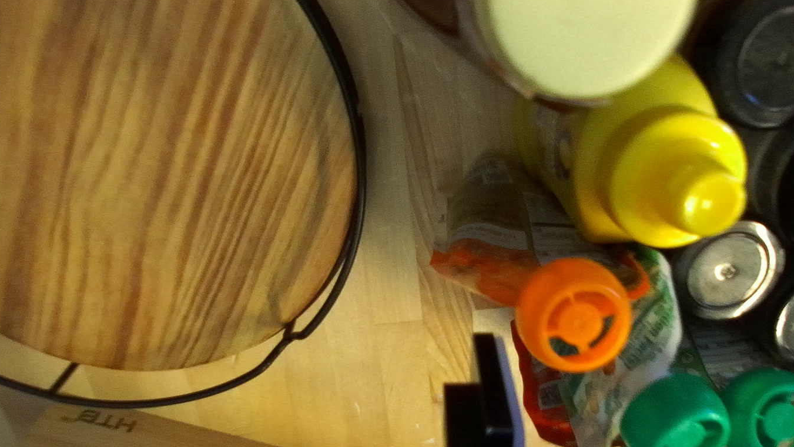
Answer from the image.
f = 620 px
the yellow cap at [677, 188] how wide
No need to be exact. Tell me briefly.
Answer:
Close to 35 mm.
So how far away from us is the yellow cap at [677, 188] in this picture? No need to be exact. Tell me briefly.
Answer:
About 167 mm from the camera.
